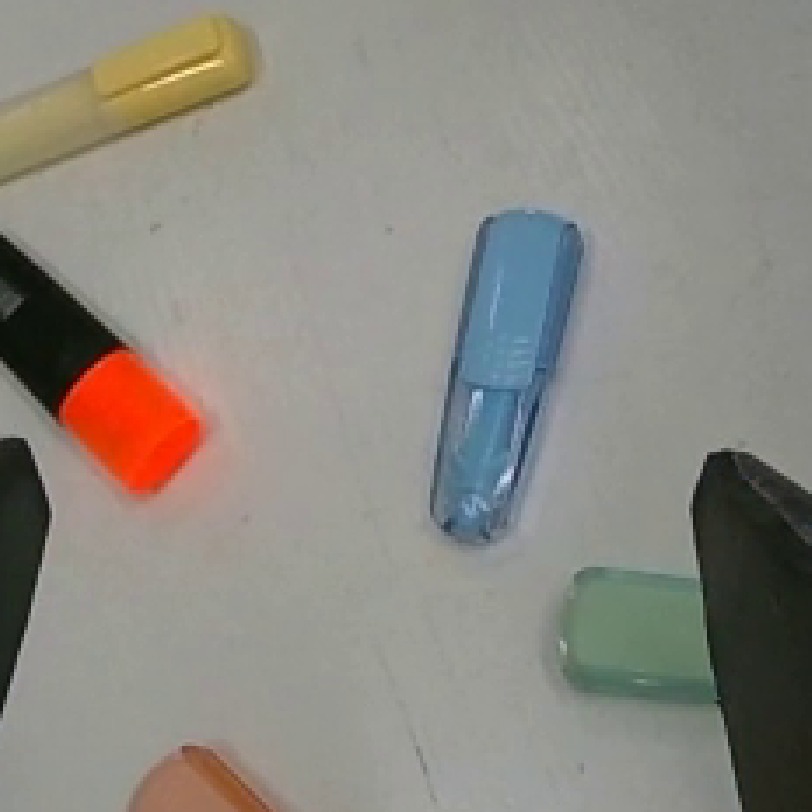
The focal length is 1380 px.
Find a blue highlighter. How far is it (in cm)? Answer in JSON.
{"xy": [530, 257], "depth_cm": 34.5}
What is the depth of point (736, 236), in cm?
34.5
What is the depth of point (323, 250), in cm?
37.8
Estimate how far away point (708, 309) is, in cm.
33.9
